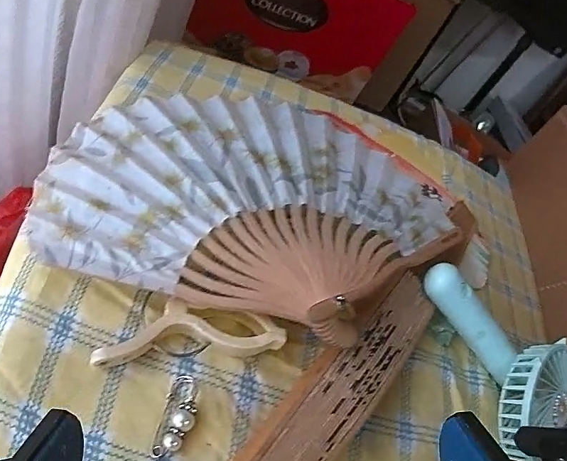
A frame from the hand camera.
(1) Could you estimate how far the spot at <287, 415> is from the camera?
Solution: 0.162m
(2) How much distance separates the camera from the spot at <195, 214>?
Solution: 0.213m
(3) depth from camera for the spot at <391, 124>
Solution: 0.394m
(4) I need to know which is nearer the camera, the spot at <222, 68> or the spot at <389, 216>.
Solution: The spot at <389, 216>
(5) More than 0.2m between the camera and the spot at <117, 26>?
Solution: Yes
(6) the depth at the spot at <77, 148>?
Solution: 0.230m
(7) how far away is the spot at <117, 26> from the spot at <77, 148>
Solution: 0.114m
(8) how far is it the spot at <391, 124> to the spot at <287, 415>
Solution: 0.305m
